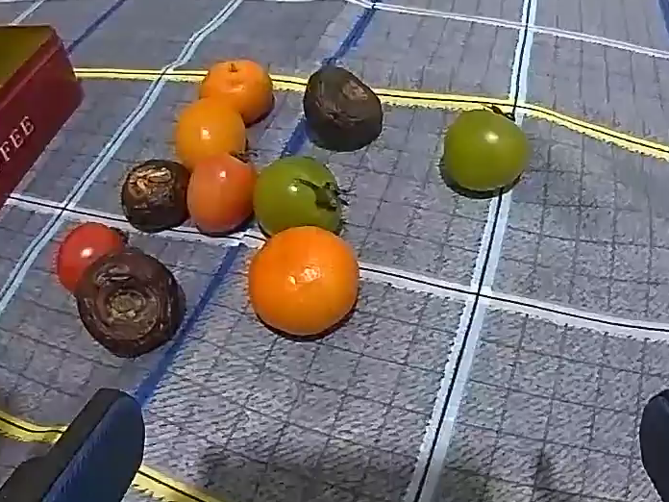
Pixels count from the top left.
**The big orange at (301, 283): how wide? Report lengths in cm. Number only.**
3.9

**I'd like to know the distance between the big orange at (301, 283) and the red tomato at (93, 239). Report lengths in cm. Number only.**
9.2

